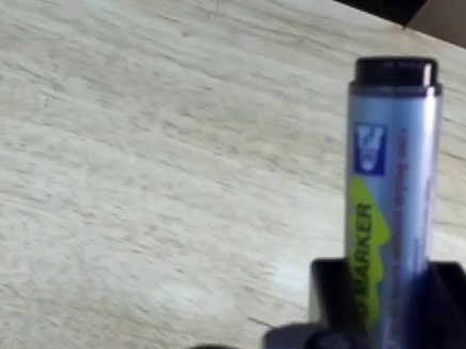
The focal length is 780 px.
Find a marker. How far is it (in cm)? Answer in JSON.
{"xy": [391, 147], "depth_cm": 15.7}
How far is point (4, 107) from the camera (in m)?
0.323
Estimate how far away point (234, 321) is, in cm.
32.2
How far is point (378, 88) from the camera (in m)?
0.155
